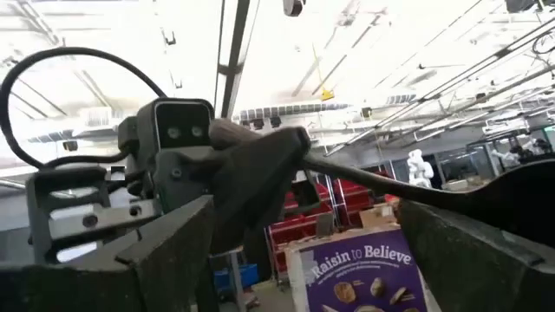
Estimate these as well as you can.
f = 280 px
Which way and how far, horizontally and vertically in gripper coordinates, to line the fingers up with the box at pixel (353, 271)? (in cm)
right: 10.8, down: 27.3
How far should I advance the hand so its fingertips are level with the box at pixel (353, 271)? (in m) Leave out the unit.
0.258
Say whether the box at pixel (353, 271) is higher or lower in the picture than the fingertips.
lower
